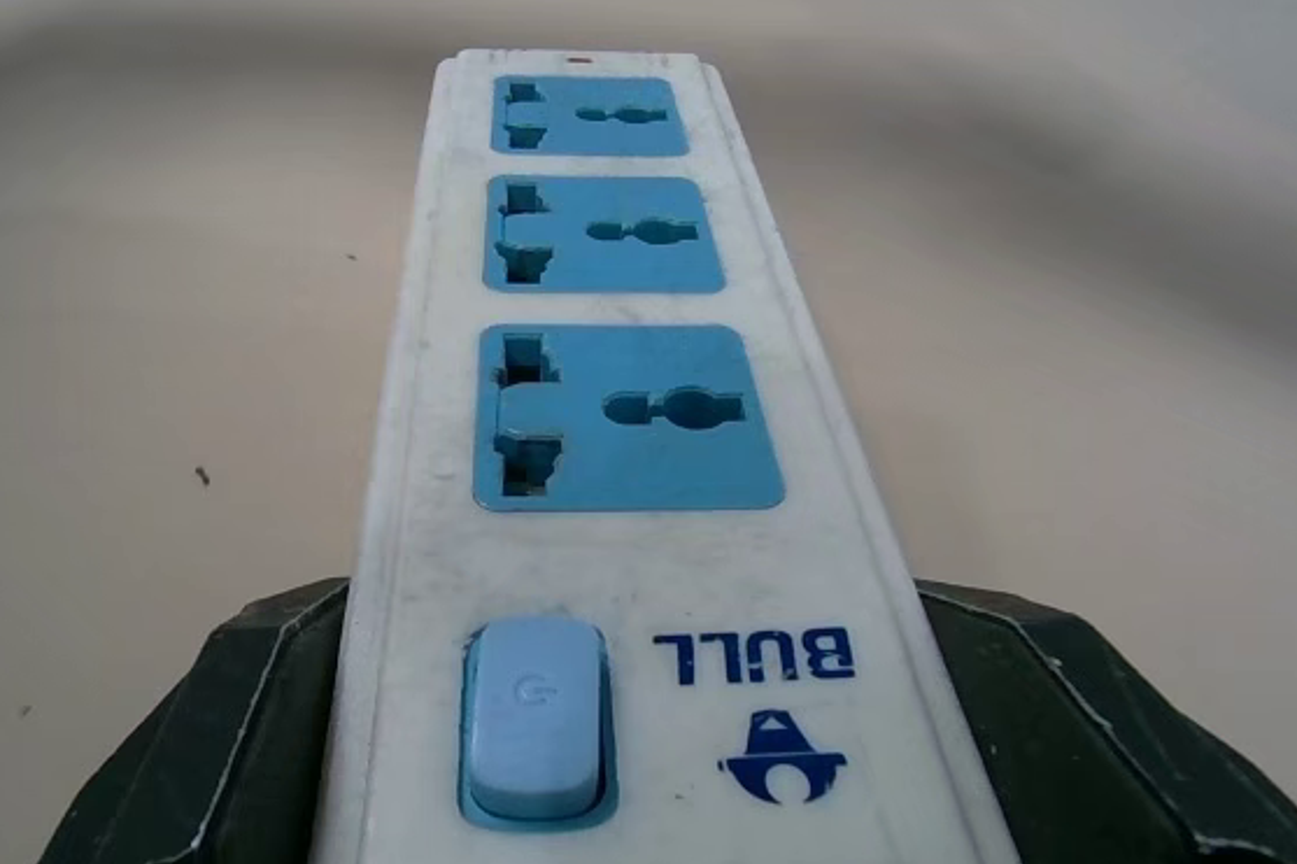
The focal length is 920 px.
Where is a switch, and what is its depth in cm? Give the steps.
Position in the image: (534, 704)
Edge pixels: (533, 819), (537, 619)
Size in the image = √((537 − 533)² + (819 − 619)²) = 200 px
True size ≈ 1.6 cm
Depth = focal length × true size / size in the image = 920 × 1.6 / 200 = 7.4 cm
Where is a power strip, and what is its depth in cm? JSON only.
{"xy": [653, 753], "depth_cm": 7.0}
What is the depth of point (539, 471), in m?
0.095
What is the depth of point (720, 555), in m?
0.083
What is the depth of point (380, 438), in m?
0.098
